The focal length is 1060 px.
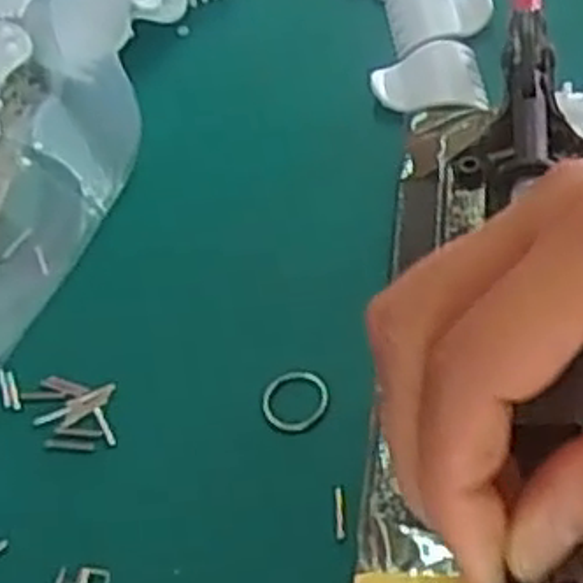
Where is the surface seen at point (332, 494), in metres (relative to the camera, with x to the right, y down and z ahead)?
(0.013, 0.059, 0.327)

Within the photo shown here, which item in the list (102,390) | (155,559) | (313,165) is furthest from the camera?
(313,165)

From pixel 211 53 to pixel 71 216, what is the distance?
103 mm

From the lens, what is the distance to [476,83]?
16.55 inches

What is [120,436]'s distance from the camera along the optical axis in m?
0.35

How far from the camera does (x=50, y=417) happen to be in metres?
0.36

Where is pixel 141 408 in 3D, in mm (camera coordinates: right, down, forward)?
(-48, 37, 362)

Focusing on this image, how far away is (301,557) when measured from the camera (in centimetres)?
32.1

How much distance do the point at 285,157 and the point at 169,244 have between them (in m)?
0.06

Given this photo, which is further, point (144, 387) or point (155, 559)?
point (144, 387)

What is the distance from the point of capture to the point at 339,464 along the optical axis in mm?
331

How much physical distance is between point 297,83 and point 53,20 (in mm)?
105

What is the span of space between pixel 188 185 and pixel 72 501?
13.0cm

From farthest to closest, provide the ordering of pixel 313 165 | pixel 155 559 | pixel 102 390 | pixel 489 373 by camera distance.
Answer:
pixel 313 165 → pixel 102 390 → pixel 155 559 → pixel 489 373

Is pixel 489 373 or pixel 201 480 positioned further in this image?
pixel 201 480

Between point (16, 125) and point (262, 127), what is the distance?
0.10 metres

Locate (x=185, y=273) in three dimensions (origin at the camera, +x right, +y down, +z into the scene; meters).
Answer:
(-0.038, -0.007, 0.393)

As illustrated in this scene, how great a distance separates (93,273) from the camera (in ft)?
1.30

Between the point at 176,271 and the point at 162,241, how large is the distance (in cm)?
1.7

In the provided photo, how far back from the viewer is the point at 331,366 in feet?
1.17

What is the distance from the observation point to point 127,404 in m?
0.36

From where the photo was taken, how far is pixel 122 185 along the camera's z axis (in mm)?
414

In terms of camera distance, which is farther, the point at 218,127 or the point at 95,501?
the point at 218,127
